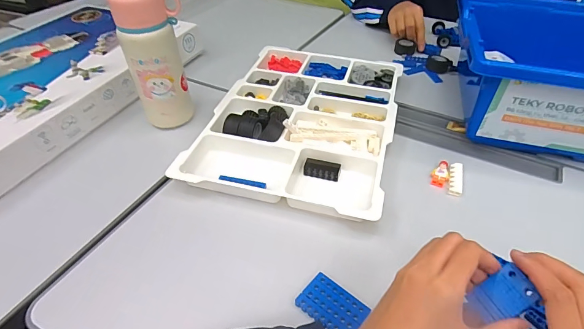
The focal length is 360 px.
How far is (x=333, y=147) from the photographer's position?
496mm

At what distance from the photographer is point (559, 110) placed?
1.455 feet

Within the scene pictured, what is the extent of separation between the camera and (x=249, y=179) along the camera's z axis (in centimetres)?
47.2

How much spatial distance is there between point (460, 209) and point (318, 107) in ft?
0.868

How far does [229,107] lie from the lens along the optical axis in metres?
0.557

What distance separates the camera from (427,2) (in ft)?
3.078

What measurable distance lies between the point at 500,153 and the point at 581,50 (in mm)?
344

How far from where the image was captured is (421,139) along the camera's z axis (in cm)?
53.9

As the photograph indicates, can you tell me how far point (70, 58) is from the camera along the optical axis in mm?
625

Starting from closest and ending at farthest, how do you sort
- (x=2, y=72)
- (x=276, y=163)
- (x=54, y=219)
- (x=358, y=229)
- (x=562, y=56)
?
(x=358, y=229) → (x=276, y=163) → (x=54, y=219) → (x=2, y=72) → (x=562, y=56)

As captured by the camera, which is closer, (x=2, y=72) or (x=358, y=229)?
(x=358, y=229)

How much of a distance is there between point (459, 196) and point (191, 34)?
57.2 cm

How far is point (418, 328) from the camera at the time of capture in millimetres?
249

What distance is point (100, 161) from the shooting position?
555 mm

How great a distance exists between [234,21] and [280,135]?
2.037ft

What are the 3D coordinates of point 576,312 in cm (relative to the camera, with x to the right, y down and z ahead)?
(19.5, 10.1, 23.6)

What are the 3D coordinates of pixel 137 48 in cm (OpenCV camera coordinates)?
(-20.1, -15.1, 47.5)

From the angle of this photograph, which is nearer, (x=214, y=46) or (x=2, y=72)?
(x=2, y=72)

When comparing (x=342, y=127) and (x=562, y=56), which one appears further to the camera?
(x=562, y=56)

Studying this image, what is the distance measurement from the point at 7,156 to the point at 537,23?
0.911m

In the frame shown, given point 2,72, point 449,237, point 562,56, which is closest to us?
point 449,237

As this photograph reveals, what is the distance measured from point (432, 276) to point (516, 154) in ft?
1.171

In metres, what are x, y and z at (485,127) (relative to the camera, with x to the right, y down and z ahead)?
(0.270, -0.051, 0.488)
